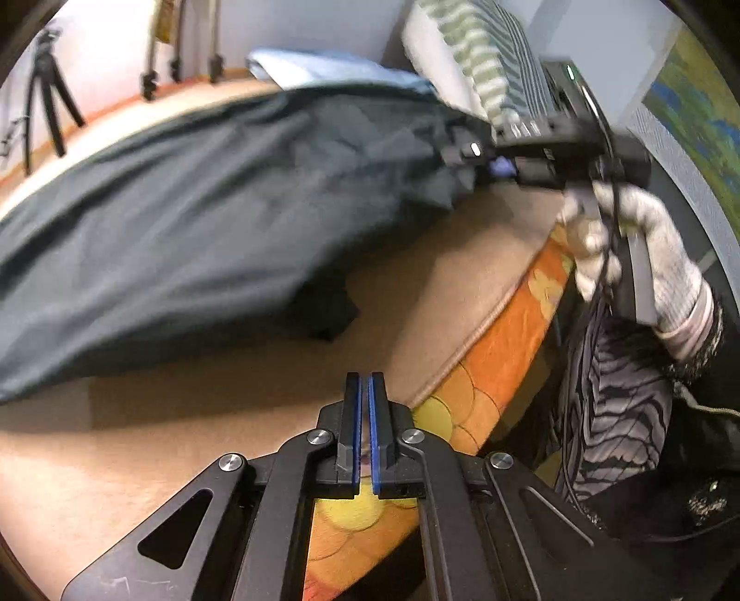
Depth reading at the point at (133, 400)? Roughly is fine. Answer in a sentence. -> Seen from the camera, the point at (133, 400) lies at a depth of 10 cm.
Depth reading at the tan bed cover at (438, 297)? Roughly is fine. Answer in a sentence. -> Seen from the camera, the tan bed cover at (438, 297) lies at a depth of 19 cm.
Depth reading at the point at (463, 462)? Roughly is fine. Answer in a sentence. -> Seen from the camera, the point at (463, 462) lies at a depth of 7 cm.
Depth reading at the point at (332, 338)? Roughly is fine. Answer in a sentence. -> Seen from the camera, the point at (332, 338) lies at a depth of 15 cm.
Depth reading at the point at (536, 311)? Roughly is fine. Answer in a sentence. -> Seen from the camera, the point at (536, 311) lies at a depth of 22 cm.
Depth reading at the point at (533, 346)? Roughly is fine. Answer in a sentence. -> Seen from the camera, the point at (533, 346) lies at a depth of 20 cm.
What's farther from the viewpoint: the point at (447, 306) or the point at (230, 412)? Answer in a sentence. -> For the point at (447, 306) versus the point at (230, 412), the deeper object is the point at (447, 306).
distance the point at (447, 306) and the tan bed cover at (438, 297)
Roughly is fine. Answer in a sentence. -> Going straight from the point at (447, 306) to the tan bed cover at (438, 297) covers 1 cm.
